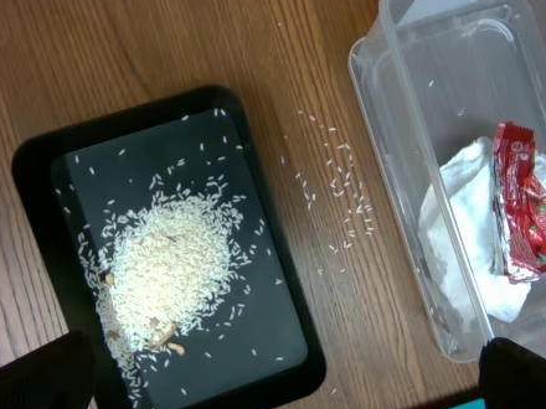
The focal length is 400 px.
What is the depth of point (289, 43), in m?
0.37
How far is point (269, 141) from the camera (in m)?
0.37
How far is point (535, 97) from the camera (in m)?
0.39
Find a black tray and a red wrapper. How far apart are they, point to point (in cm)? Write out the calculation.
Black tray: at (207, 391), depth ~ 36.6 cm
Red wrapper: at (539, 249), depth ~ 33.2 cm
Gap in the image plane ~ 31.1 cm
Depth gap = 36.6 - 33.2 = 3.4 cm
Distance = sqrt(gap in the image plane**2 + depth gap**2) = sqrt(31.1**2 + 3.4**2) = 31.3 cm
